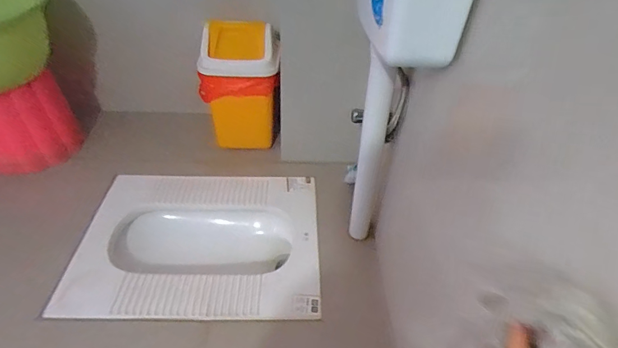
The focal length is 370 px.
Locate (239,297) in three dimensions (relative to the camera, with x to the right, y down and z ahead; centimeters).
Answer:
(-15.9, 28.3, 85.0)

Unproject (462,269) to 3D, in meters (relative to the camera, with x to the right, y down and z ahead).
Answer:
(0.301, 0.187, 0.723)

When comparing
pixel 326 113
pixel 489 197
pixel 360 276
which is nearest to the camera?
pixel 489 197

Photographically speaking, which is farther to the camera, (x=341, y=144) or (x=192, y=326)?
(x=341, y=144)

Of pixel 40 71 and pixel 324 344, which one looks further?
pixel 40 71

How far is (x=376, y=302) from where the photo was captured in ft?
2.711

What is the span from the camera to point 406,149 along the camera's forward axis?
2.501 ft

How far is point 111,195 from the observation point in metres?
1.120

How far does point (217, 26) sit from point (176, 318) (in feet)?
2.573

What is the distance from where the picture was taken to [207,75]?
3.364 feet

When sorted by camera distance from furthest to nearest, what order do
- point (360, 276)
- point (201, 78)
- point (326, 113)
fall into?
1. point (326, 113)
2. point (201, 78)
3. point (360, 276)

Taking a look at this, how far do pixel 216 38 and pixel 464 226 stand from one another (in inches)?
32.62

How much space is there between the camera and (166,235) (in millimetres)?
1093

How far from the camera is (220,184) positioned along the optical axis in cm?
114.7

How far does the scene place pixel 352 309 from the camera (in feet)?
2.696

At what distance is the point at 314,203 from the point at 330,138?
0.251 m

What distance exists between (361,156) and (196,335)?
1.722ft

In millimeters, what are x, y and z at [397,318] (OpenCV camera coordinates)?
(188, 306, 784)

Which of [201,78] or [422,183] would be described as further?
[201,78]

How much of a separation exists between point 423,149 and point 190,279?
24.23 inches

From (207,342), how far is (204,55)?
29.09 inches

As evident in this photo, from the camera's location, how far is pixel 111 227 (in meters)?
1.000

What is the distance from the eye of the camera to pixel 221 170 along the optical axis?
1394 millimetres
